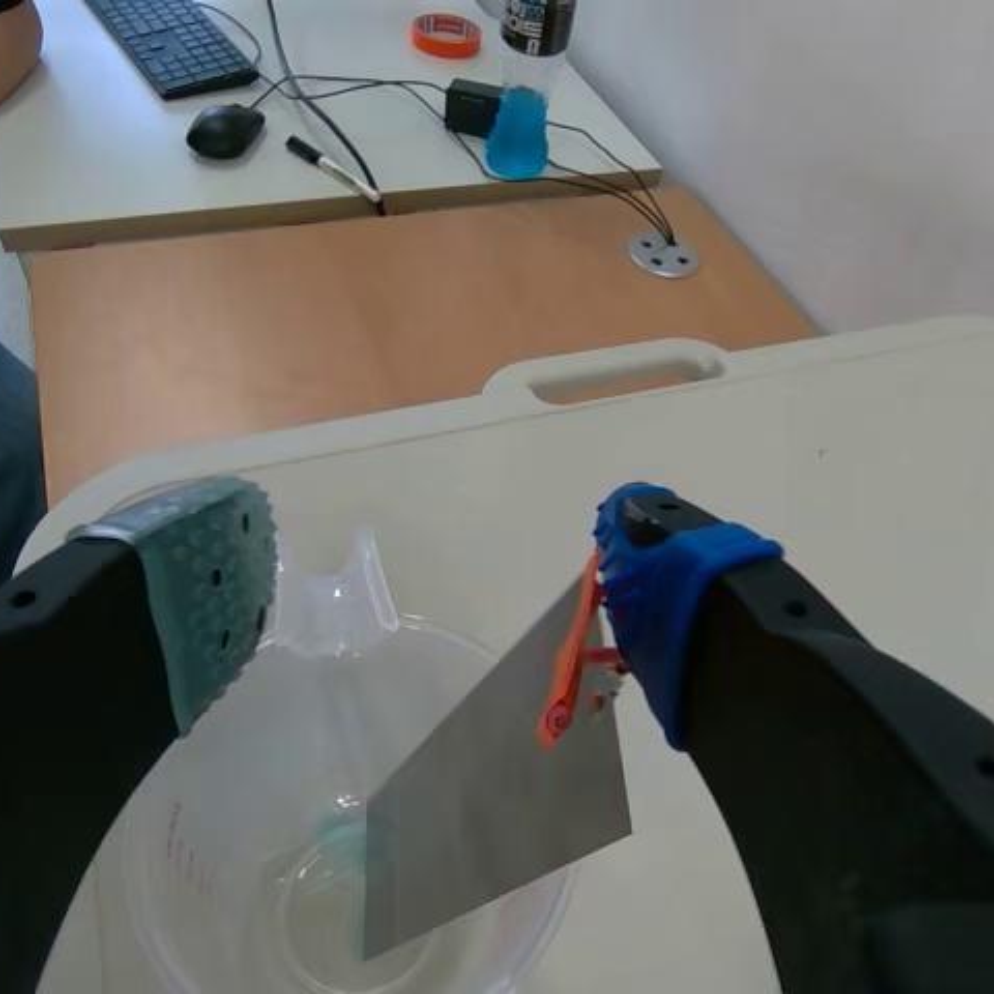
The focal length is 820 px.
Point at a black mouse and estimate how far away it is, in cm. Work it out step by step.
Pixel: (224, 129)
Edges: (189, 131), (259, 131)
Apparent size = 259 - 189 = 70 px
Actual size ≈ 6.9 cm
Distance = focal length * actual size / apparent size = 820 * 6.9 / 70 = 80.8 cm
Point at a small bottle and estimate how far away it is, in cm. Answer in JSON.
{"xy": [543, 56], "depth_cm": 77.9}
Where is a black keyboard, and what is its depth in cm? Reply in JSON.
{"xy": [170, 40], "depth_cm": 93.7}
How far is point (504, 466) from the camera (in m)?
0.34
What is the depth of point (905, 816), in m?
0.07
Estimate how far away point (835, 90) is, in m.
0.72
